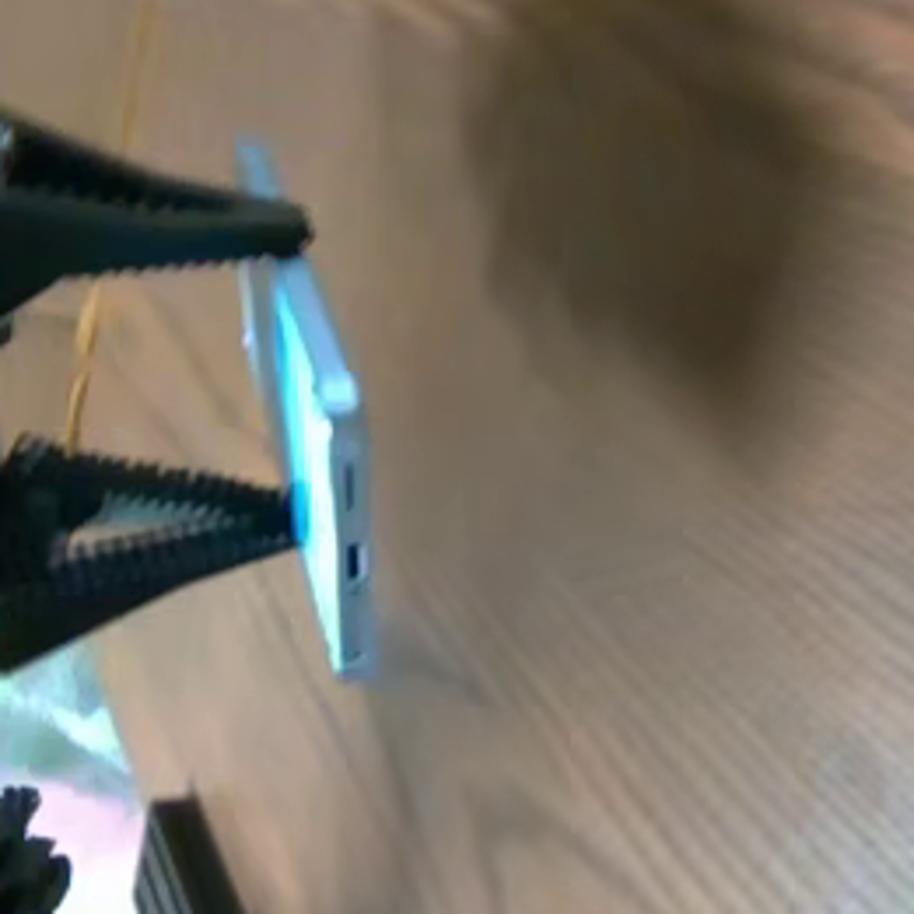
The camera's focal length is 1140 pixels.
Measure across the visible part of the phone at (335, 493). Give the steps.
Physical size: about 8.0 cm
Opposite edges: (274, 259), (373, 639)
Size in pixels = sqrt((373 - 274)^2 + (639 - 259)^2) = 393 px
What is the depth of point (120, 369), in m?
0.730
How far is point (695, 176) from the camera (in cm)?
27.8
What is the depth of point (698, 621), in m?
0.267
